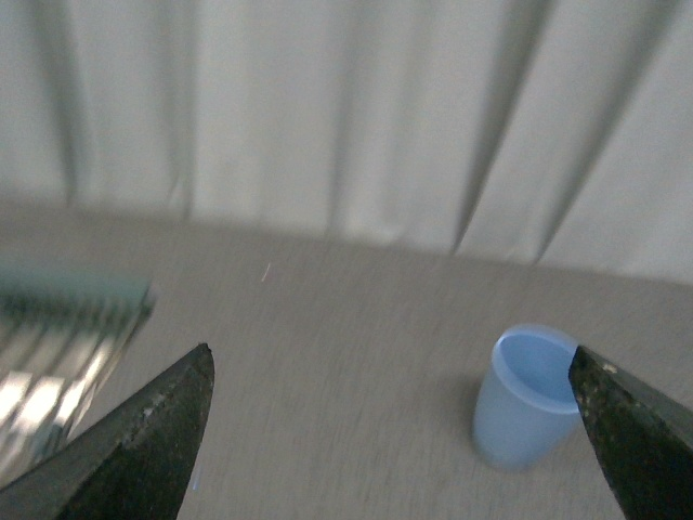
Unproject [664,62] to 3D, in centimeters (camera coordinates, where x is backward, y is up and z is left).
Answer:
(-47.5, 22.7, -35.3)

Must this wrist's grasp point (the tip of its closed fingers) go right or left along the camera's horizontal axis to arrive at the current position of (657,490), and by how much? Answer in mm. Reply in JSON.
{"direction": "right", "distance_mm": 45}

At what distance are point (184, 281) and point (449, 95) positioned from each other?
0.39m

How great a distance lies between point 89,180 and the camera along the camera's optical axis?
64.1 centimetres

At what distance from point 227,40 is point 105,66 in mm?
167

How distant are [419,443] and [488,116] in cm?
39.9

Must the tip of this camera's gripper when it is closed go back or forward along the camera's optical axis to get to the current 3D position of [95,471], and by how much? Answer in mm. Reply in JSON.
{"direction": "back", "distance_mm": 39}

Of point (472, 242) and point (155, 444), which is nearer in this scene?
point (155, 444)

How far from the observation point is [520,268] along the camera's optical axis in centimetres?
60.6

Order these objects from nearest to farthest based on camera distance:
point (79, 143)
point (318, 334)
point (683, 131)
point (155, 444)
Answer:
point (155, 444) < point (318, 334) < point (683, 131) < point (79, 143)

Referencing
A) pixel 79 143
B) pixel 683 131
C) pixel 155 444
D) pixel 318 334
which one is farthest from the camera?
pixel 79 143

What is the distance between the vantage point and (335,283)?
53.7 cm

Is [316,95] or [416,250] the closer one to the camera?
[316,95]

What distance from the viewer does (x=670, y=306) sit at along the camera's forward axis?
583 mm

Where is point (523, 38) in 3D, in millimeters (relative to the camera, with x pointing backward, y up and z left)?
(-492, 262, -204)

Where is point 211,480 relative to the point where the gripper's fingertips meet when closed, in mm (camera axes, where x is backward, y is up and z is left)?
(-235, -146, 114)

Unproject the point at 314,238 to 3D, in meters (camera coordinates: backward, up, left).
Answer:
(-0.604, 0.039, 0.044)

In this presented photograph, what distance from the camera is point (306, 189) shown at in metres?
0.62

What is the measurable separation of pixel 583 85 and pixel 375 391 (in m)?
0.43

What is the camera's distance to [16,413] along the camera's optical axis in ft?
1.26

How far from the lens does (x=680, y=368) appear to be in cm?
49.5

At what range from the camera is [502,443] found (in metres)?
0.37

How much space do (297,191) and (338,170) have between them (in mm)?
68

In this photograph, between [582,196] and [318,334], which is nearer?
[318,334]

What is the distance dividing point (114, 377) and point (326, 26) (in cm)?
43.9

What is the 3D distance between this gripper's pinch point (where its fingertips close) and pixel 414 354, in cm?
37.2

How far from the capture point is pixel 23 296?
48.8cm
